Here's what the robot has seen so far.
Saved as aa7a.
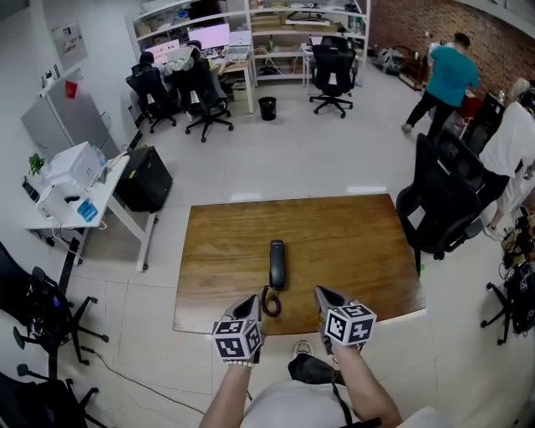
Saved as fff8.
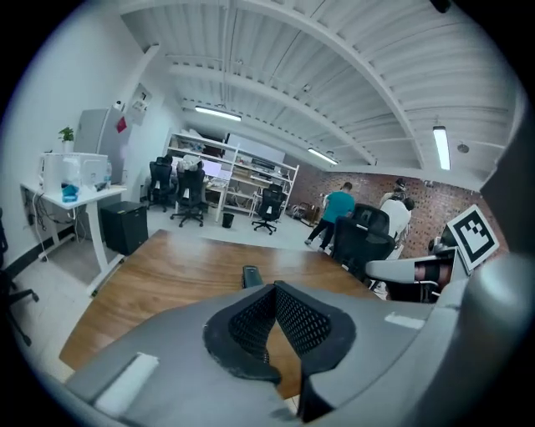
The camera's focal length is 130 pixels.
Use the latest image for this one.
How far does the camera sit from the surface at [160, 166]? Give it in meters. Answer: 1.82
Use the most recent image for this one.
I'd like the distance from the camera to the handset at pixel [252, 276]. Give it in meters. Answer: 0.33
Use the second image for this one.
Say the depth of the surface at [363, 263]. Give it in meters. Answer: 0.78
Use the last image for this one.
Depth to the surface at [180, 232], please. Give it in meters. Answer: 1.66
